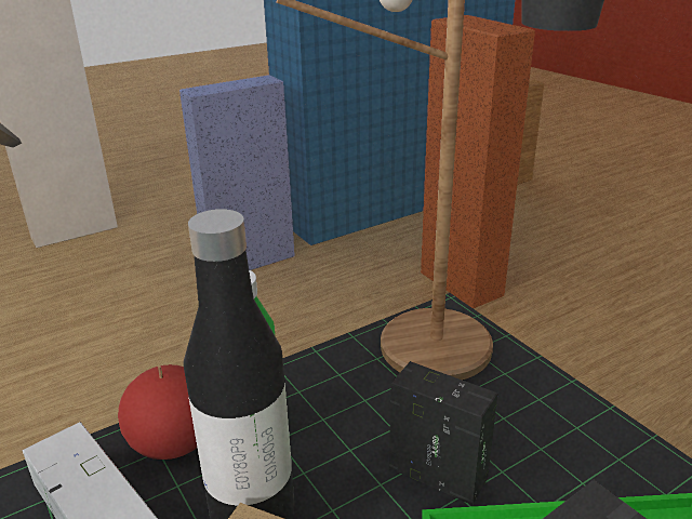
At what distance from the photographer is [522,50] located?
1.57m

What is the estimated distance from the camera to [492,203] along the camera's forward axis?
1742mm

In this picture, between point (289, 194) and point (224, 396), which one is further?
point (289, 194)

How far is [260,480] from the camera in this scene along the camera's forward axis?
43.2 centimetres

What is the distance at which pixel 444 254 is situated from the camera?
0.59m

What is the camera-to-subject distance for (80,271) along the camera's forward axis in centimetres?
211.1

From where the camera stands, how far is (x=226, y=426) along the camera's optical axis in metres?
0.41

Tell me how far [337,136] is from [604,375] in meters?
1.06

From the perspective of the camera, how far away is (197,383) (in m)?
0.40

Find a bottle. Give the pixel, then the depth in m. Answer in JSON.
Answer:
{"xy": [236, 377], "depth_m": 0.390}

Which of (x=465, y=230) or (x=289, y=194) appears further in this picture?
(x=289, y=194)

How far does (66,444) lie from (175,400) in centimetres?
8.4

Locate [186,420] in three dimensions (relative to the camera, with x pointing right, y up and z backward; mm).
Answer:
(-117, -118, -498)

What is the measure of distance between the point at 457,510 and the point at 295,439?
0.15 m

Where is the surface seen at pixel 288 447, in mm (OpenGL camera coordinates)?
(-38, -125, -448)

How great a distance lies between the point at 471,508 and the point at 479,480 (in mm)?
23

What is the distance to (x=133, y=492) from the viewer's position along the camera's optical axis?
0.46 meters
